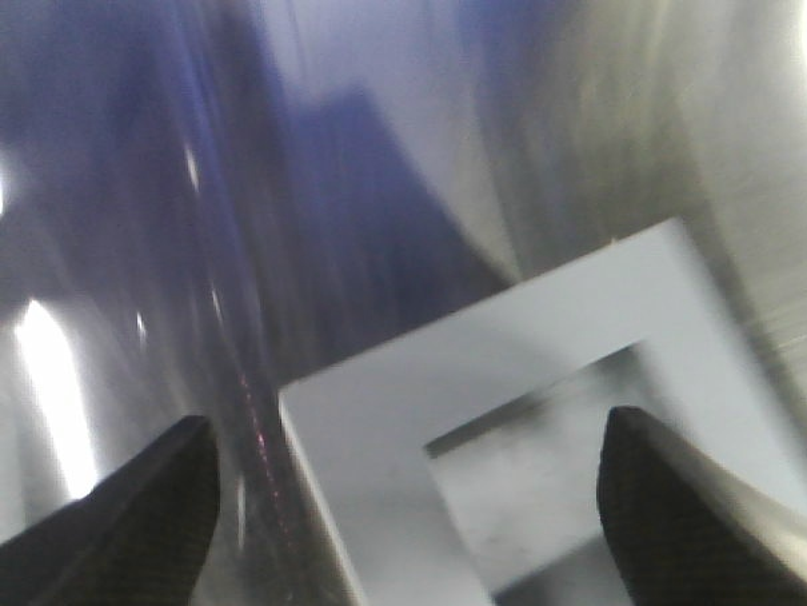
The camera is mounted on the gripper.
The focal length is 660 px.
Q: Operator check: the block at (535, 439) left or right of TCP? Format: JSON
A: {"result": "right"}
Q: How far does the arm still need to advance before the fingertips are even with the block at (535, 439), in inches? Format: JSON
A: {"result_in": 0.9}
